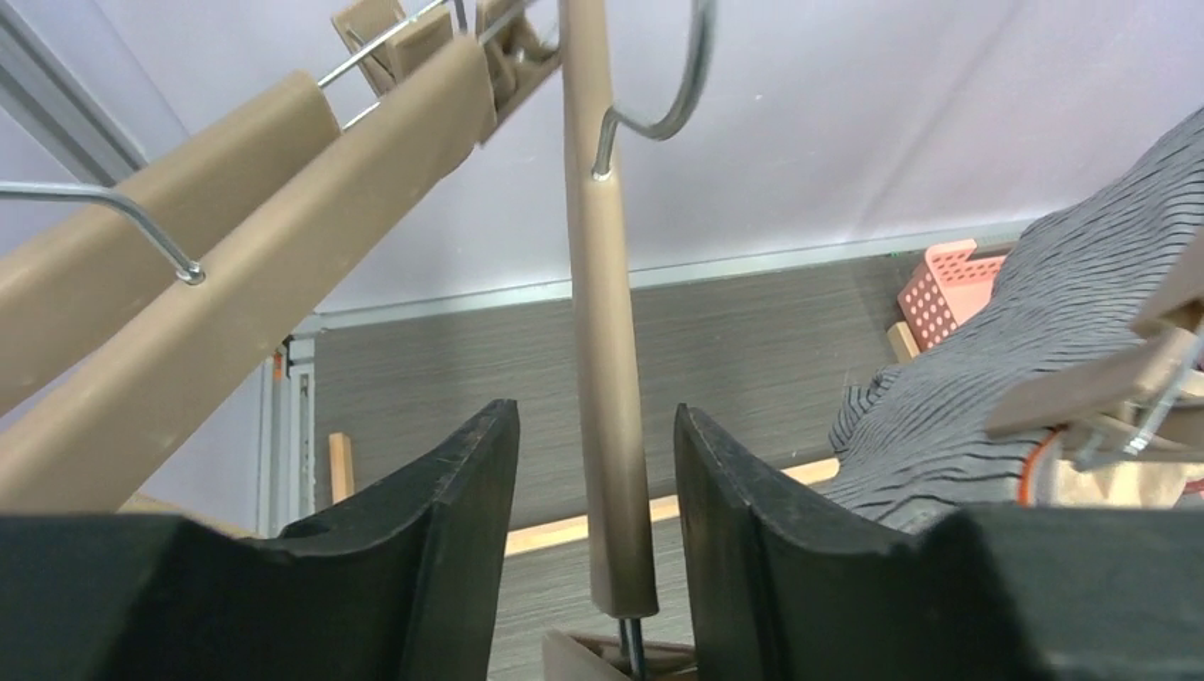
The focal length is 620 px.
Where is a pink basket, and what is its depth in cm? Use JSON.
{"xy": [934, 291], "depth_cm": 63.1}
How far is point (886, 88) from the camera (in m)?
0.530
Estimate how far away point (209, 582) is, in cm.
4.0
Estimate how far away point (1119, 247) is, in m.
0.248
